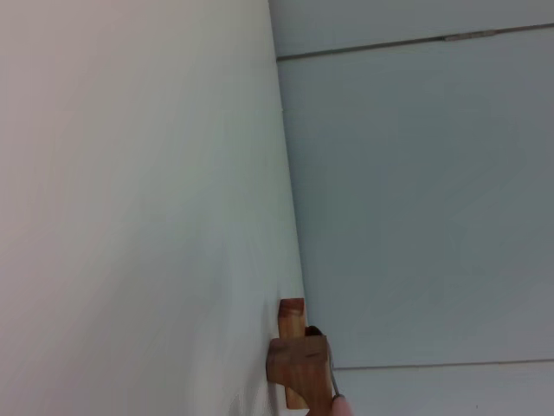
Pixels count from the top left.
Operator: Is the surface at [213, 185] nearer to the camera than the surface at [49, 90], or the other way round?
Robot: The surface at [49, 90].
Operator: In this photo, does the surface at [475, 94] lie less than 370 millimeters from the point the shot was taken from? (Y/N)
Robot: N.
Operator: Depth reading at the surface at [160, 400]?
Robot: Around 111 millimeters.
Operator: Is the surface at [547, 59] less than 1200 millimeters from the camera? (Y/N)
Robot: Y.
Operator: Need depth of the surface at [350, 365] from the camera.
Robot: Around 656 millimeters.
